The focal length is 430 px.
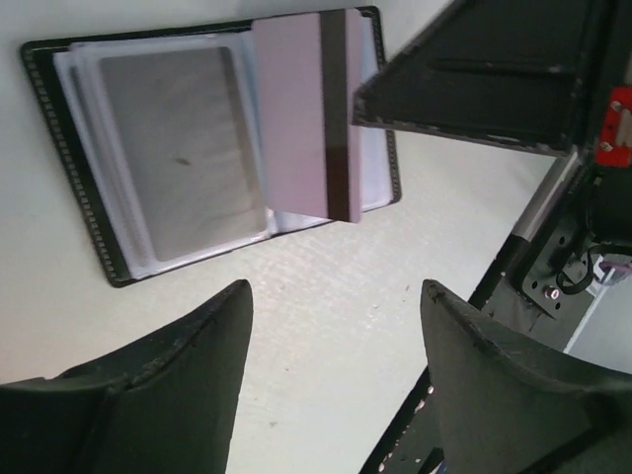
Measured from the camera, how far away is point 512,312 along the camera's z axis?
321mm

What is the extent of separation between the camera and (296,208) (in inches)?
8.09

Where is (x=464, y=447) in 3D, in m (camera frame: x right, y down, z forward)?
(0.034, 0.049, 0.095)

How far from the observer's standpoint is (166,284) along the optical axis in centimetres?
21.3

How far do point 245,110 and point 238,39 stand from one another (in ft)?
0.10

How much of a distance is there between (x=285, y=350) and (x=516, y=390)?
195mm

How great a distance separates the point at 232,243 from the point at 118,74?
0.09 meters

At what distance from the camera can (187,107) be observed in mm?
196

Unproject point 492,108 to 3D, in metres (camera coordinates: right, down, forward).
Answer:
(0.058, -0.043, 0.137)

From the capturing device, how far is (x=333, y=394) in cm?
27.3

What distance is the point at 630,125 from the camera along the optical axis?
103 mm

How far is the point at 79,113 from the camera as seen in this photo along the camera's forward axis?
0.18 meters

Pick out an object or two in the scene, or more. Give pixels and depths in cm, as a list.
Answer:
- credit cards (309,118): 18.5 cm

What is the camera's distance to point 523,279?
306mm

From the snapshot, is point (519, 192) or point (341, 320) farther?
point (519, 192)

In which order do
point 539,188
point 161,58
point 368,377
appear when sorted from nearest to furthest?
point 161,58
point 368,377
point 539,188

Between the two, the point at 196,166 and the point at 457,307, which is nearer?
the point at 457,307

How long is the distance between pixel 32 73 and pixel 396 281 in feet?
0.69
